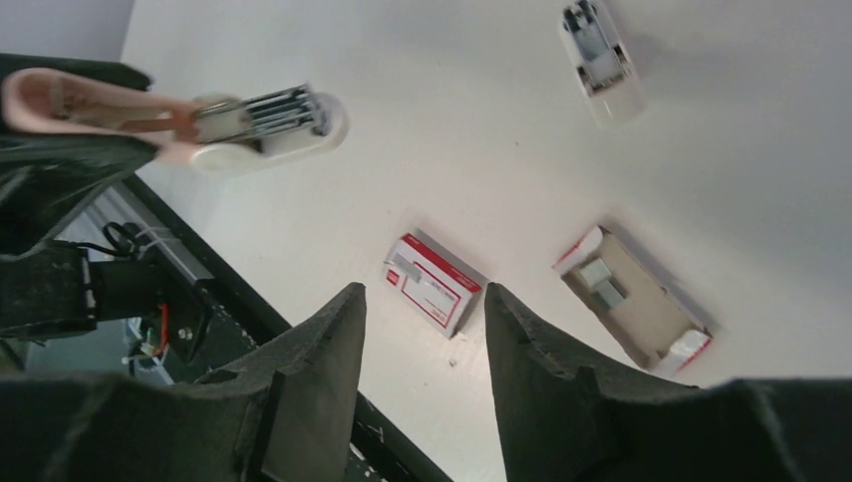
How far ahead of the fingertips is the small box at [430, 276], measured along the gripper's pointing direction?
80 millimeters.

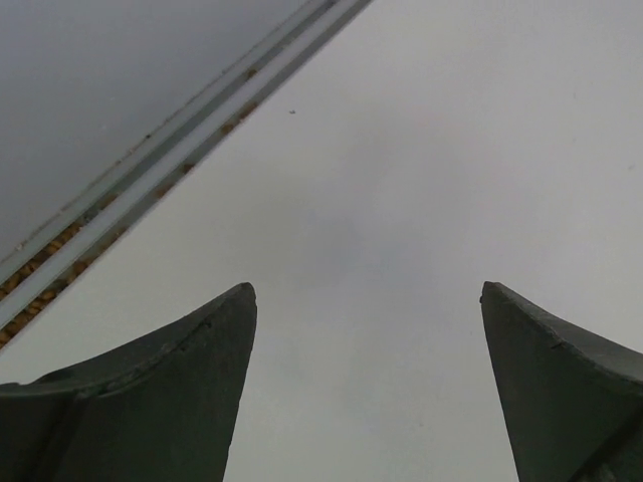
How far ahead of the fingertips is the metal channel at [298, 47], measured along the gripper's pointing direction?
243 millimeters.

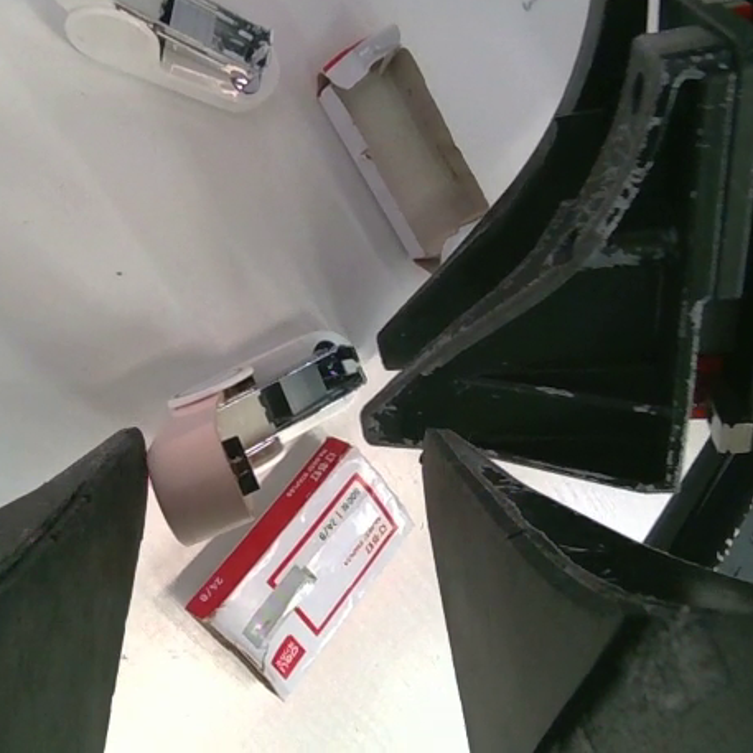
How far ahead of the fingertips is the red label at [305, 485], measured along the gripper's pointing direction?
27 millimeters.

